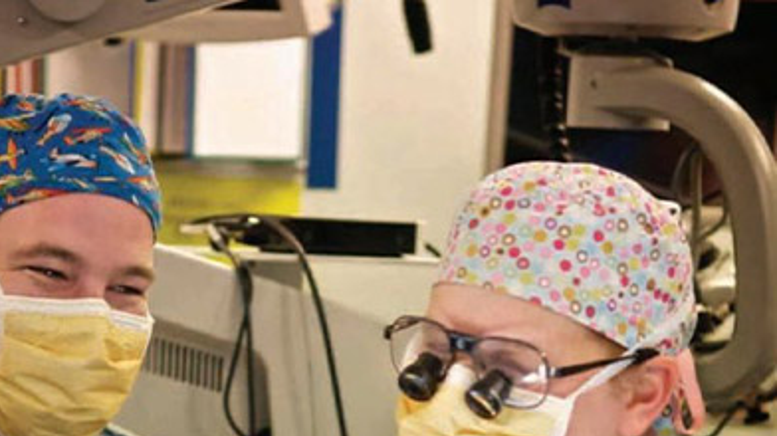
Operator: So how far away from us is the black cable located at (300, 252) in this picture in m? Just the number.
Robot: 3.17
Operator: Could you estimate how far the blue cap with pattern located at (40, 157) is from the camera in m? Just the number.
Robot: 2.45
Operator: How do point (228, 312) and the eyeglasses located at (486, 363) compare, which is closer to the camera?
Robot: eyeglasses located at (486, 363)
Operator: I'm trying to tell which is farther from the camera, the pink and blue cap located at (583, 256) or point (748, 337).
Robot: point (748, 337)
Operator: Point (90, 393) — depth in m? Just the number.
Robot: 2.45
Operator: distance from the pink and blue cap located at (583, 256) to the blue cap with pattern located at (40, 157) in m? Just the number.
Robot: 0.55
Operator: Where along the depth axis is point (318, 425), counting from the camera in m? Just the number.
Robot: 3.11
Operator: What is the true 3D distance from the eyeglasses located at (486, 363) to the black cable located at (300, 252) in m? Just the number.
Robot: 1.05
